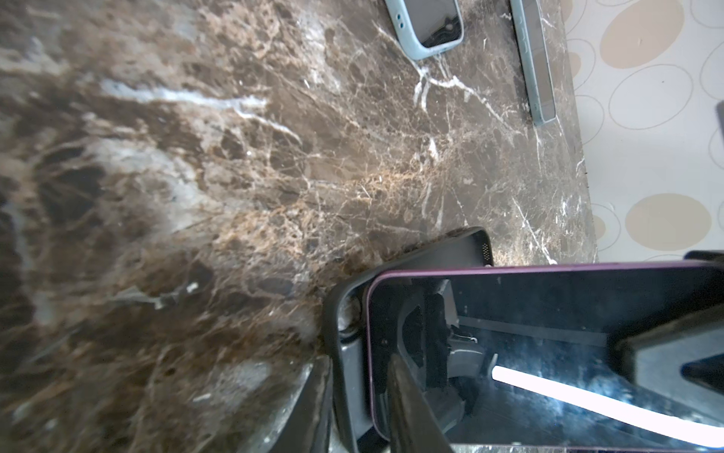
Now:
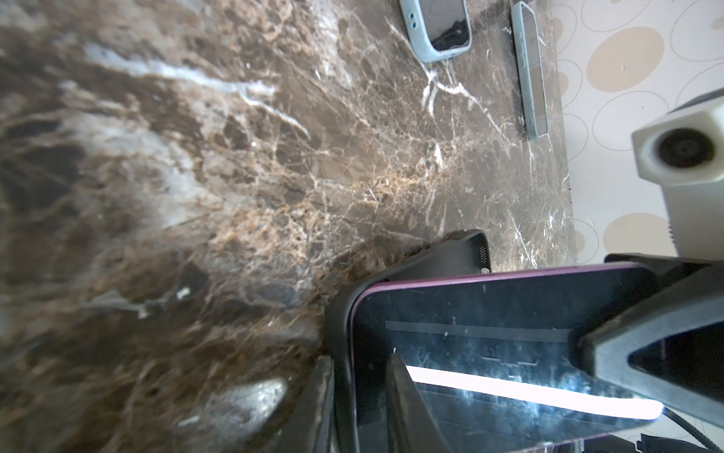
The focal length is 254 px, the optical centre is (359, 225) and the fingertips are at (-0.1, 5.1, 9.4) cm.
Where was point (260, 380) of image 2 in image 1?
[264, 363]
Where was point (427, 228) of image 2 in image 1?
[424, 221]
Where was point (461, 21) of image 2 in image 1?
[451, 16]
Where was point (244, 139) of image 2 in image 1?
[240, 149]
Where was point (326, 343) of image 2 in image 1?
[323, 332]
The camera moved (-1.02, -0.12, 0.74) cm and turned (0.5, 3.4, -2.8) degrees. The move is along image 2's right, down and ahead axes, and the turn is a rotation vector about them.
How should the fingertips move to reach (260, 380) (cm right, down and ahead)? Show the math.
Same point in image 1: (264, 363)
Lens distortion: small
With the camera's turn undone = (264, 363) rotated by (-0.5, -3.4, 2.8) degrees = (239, 364)
Shift in x = 239 - 260 = -21 px
Pixels from centre = 239 - 359 = -120 px
Depth = (focal length * move right - pixels from centre * move ahead) / shift = (254 * (-1.02) - (-120) * 0.74) / (-21) = (-259.08 - (-88.8)) / (-21) = -170.28 / (-21) = 8.1 cm
Right of the camera ≈ -3.2 cm
Down from the camera ≈ 4.6 cm
From the fingertips = (right, down, depth) - fingertips = (-3.2, 4.6, 8.1) - (-0.1, 5.1, 9.4) = (-3.1, -0.5, -1.3) cm
Between the fingers? maybe
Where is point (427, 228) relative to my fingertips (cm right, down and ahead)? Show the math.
Same point in image 1: (424, 221)
Lens distortion: small
With the camera's turn undone = (424, 221) rotated by (-0.5, -3.4, 2.8) degrees = (408, 226)
Shift in x = 408 - 427 = -19 px
Pixels from centre = 408 - 359 = 49 px
Depth = (focal length * move right - pixels from centre * move ahead) / shift = (254 * (-1.02) - 49 * 0.74) / (-19) = (-259.08 - 36.26) / (-19) = -295.34 / (-19) = 15.5 cm
Right of the camera = (x - centre x) * depth / focal length = (427 - 359) * 15.5 / 254 = 4.1 cm
Down from the camera = (y - centre y) * depth / focal length = (228 - 225) * 15.5 / 254 = 0.2 cm
From the fingertips = (right, down, depth) - fingertips = (4.1, 0.2, 15.5) - (-0.1, 5.1, 9.4) = (4.2, -4.9, 6.1) cm
Between the fingers? no
